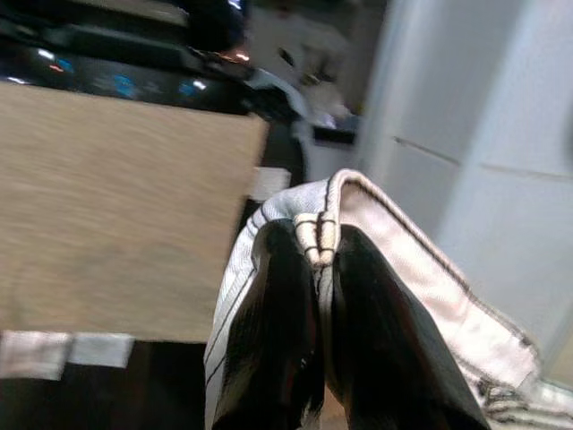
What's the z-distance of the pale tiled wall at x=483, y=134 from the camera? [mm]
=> Around 311 mm.
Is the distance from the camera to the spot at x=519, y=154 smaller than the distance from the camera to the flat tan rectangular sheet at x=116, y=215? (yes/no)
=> Yes.
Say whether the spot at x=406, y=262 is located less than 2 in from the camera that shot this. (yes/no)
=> No.
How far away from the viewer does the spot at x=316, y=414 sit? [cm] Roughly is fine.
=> Around 7 cm.
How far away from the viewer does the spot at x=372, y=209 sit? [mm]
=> Around 105 mm.
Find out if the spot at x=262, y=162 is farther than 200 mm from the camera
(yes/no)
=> Yes.
